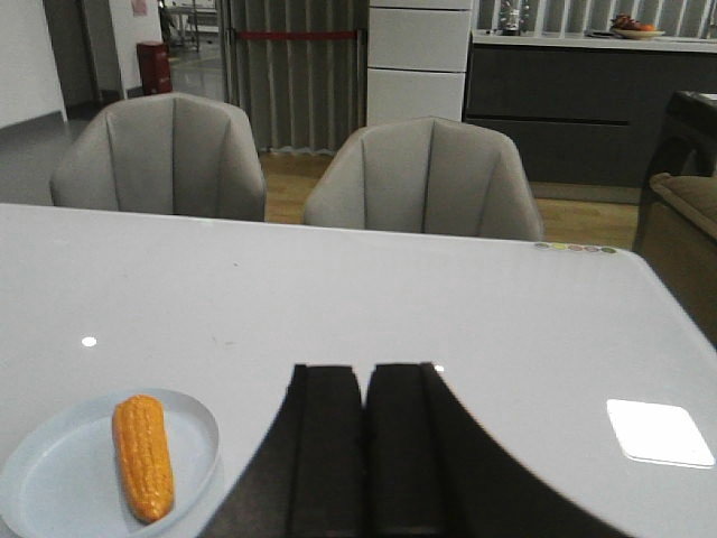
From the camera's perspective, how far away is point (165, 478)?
1.525ft

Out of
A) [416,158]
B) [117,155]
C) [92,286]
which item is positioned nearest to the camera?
[92,286]

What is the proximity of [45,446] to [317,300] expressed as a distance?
37.5cm

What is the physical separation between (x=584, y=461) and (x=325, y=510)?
1.733ft

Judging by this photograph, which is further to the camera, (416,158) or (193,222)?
(416,158)

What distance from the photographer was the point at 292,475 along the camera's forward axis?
8.5 cm

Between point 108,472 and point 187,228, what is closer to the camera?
point 108,472

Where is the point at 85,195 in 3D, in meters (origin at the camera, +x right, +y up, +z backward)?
(-0.602, 0.135, -1.244)

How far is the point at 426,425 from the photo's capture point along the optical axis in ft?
0.331

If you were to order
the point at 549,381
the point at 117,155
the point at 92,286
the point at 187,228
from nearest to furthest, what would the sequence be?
the point at 549,381 < the point at 92,286 < the point at 187,228 < the point at 117,155

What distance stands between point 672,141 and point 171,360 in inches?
79.43

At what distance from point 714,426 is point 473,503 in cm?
63.1

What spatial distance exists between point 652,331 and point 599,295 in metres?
0.101

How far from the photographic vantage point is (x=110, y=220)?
1.042 m

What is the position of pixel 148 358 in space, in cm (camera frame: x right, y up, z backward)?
(-24.6, -12.2, -66.2)

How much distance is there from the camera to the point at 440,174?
44.80 inches

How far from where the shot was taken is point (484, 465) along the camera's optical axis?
8.5 centimetres

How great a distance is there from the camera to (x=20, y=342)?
0.689 metres

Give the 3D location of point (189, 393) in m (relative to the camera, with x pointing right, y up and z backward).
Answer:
(-0.180, -0.151, -0.606)

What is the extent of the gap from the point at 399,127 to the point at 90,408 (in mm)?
814

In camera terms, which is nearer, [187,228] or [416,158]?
[187,228]

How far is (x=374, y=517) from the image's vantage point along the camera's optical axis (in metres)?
0.082

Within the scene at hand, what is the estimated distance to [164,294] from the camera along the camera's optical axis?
802 millimetres
